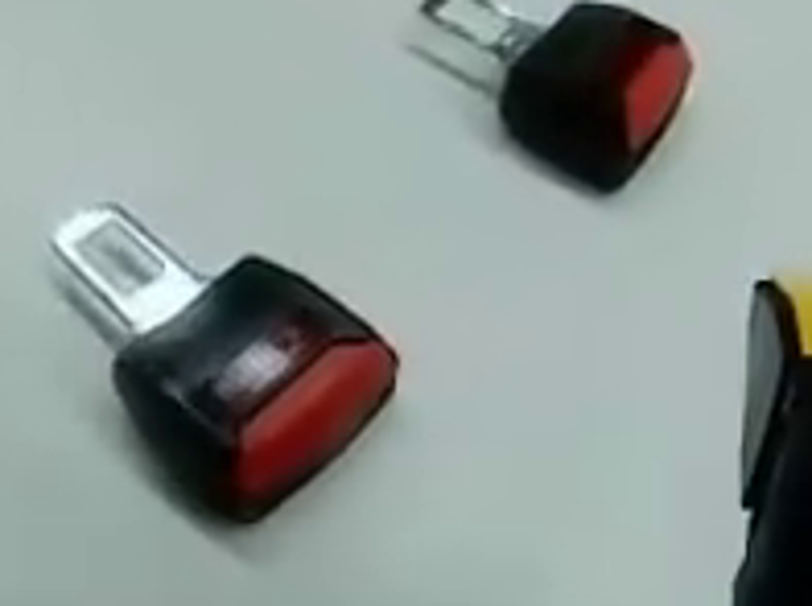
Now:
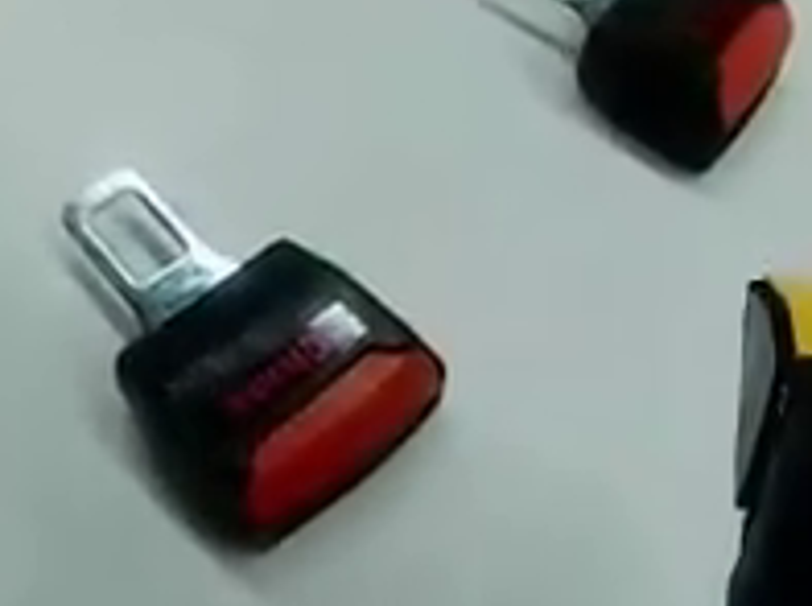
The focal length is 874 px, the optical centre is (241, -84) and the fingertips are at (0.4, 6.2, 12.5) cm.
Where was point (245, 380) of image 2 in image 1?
[230, 371]
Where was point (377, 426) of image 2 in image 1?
[343, 410]
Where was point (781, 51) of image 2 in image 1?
[681, 86]
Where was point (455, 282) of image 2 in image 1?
[400, 290]
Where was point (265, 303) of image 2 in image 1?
[242, 307]
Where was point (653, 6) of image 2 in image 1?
[564, 49]
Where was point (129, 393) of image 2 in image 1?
[124, 390]
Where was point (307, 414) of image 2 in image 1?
[283, 399]
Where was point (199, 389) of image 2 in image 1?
[190, 381]
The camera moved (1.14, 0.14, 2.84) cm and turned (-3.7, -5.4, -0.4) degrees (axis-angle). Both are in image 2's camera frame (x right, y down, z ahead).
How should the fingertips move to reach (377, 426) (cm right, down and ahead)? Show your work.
Same point in image 1: (343, 410)
Lens distortion: significant, but it mostly cancels in the depth
Without the rotation = (343, 410) rotated by (3.7, 5.4, 0.4) degrees = (420, 346)
Parallax in y = 346 − 426 = -80 px
Pixels from centre = 346 − (-84) = 430 px
Depth = (focal length × move down − pixels from centre × move ahead) / parallax = (874 × 0.14 − 430 × 2.84) / (-80) = (122.36 − 1221.2) / (-80) = -1098.84 / (-80) = 13.7 cm
Right of the camera ≈ 2.5 cm
Down from the camera ≈ 9.2 cm
From the fingertips = (right, down, depth) − fingertips = (2.5, 9.2, 13.7) − (0.4, 6.2, 12.5) = (2.1, 3.0, 1.2) cm
Would the fingertips close on that exact spot? no
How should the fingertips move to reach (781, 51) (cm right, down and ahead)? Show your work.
Same point in image 1: (681, 86)
Lens distortion: too large to triangulate
Estimated depth ≈ 19.6 cm
Right of the camera ≈ 14.2 cm
Down from the camera ≈ 3.6 cm
From the fingertips = (right, down, depth) − fingertips = (14.2, 3.6, 19.6) − (0.4, 6.2, 12.5) = (13.8, -2.6, 7.1) cm
Would the fingertips close on that exact spot? no
